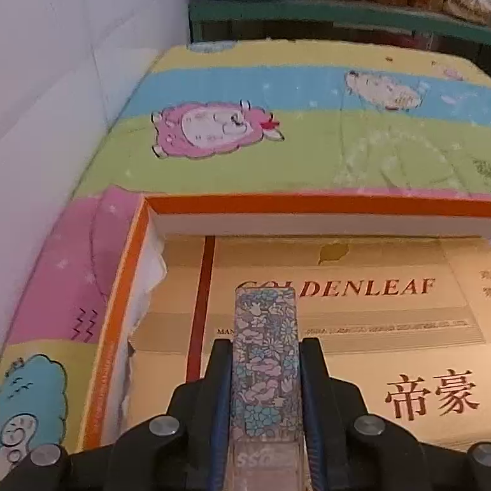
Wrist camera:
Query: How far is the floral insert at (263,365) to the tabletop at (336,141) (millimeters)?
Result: 260 millimeters
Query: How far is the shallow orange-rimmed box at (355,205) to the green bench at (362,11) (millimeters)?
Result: 698 millimeters
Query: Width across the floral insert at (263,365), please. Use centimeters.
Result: 1.9 centimeters
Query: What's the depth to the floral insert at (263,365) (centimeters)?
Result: 10.8 centimeters
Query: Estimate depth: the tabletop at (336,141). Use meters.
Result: 0.327 meters
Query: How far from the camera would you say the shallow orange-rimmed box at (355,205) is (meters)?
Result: 0.226 meters
